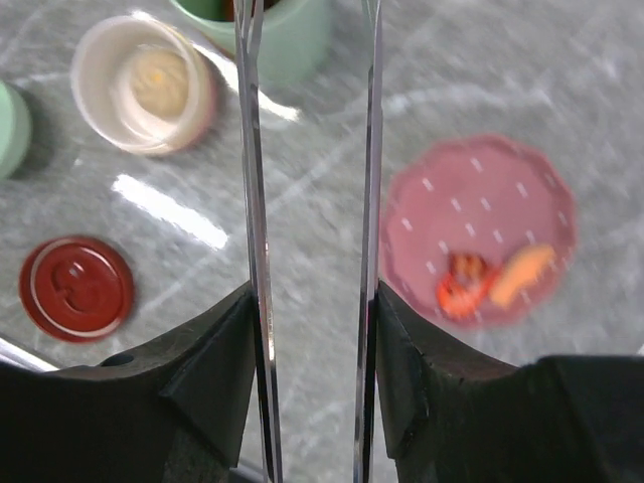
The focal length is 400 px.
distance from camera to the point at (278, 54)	12.0 inches
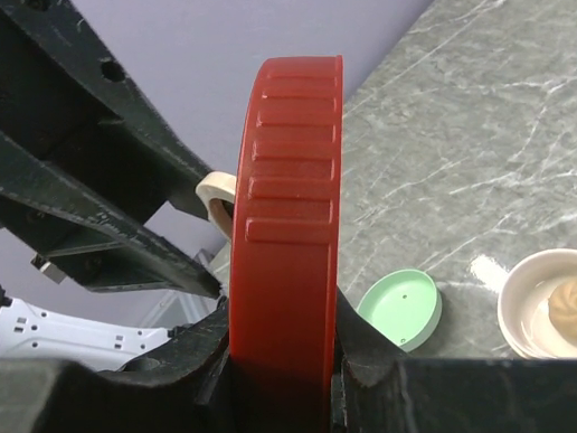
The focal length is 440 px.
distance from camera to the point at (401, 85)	29.0 inches
